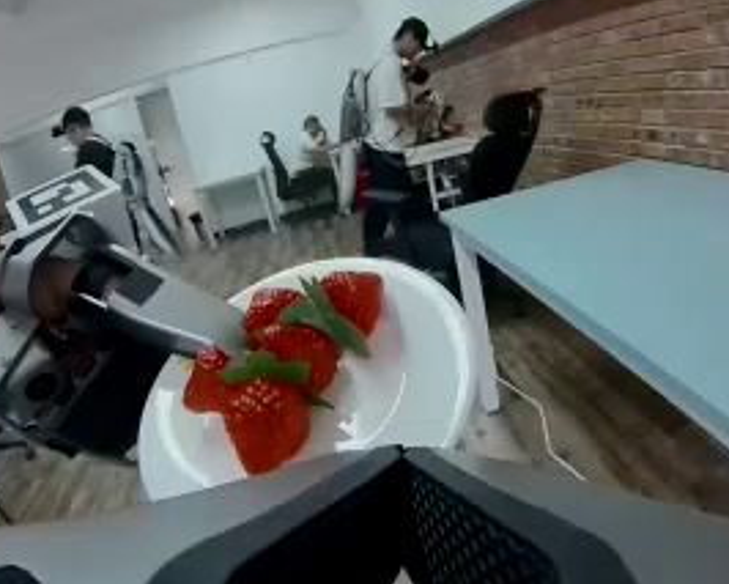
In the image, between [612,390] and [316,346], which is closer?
[316,346]

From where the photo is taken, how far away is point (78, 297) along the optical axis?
20.0 cm

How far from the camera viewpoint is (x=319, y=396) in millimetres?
172

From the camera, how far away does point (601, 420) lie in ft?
4.029

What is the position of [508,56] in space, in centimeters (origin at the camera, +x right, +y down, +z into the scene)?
(74.5, -123.2, 187.8)

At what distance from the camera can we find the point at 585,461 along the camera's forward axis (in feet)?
3.649

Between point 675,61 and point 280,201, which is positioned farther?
point 280,201

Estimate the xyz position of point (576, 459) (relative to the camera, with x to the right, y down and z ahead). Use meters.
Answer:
(0.628, 0.521, 1.134)

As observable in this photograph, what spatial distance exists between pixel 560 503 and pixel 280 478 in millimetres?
63

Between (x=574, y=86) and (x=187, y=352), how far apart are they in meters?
1.807

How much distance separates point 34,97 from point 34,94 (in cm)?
3.3

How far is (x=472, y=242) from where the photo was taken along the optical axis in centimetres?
97.6

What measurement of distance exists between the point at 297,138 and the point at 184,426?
490.1 cm

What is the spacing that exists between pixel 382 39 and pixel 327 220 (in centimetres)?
202.0

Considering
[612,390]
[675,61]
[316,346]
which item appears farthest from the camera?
[612,390]

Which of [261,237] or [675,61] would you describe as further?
[261,237]

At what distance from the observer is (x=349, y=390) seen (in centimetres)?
17.5

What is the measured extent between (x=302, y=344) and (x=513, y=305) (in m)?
2.013

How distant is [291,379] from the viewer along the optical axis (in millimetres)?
168

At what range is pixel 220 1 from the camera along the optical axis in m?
3.925

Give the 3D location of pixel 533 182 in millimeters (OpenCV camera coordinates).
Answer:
(903, -580, 2056)

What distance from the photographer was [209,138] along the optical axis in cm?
456.2

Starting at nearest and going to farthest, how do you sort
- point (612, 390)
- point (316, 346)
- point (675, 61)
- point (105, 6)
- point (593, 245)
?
point (316, 346)
point (593, 245)
point (675, 61)
point (612, 390)
point (105, 6)
